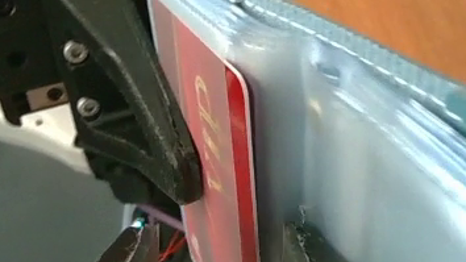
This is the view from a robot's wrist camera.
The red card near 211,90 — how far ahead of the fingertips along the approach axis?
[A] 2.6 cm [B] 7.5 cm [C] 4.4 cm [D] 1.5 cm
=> [D] 1.5 cm
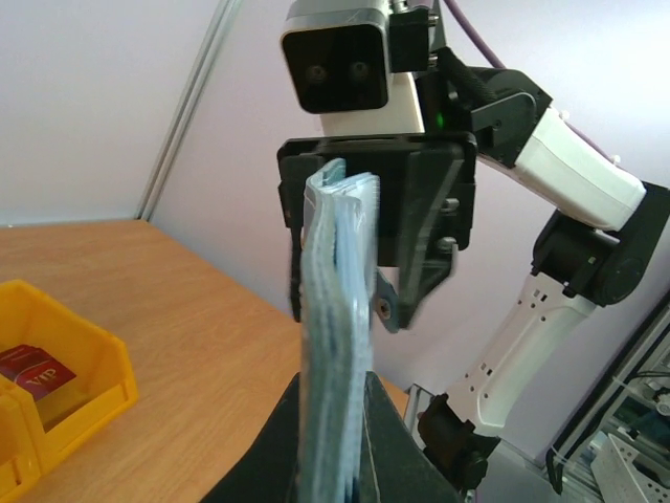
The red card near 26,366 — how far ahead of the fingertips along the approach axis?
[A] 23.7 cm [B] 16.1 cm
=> [A] 23.7 cm
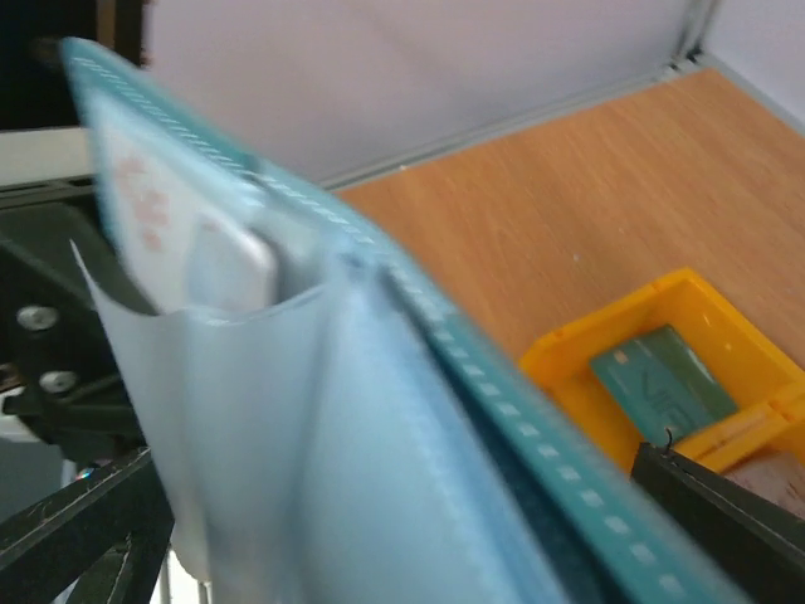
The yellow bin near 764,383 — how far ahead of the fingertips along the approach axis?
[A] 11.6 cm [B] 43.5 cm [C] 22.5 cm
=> [C] 22.5 cm
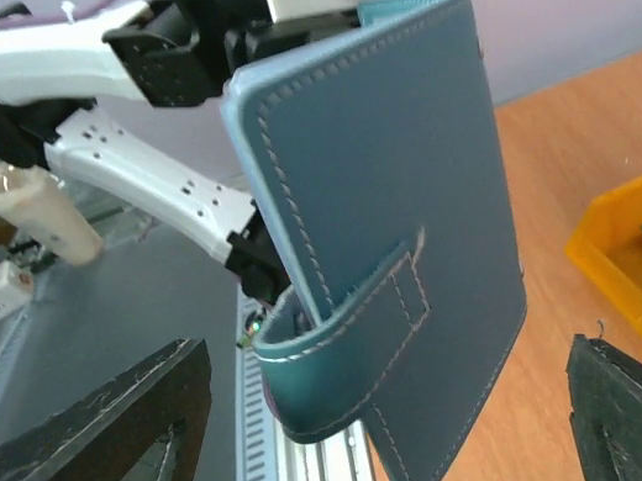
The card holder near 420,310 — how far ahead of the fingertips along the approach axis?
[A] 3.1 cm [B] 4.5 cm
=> [A] 3.1 cm
